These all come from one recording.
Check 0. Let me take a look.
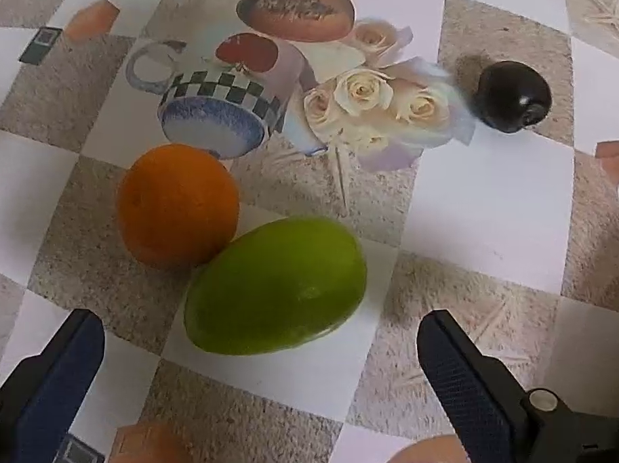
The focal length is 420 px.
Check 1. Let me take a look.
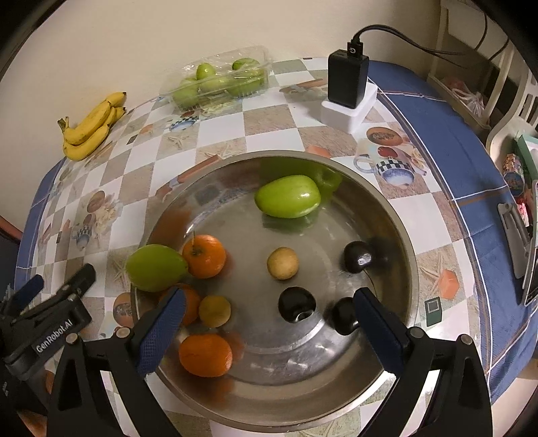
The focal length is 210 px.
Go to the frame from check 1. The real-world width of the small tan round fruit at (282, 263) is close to 2.4 cm.
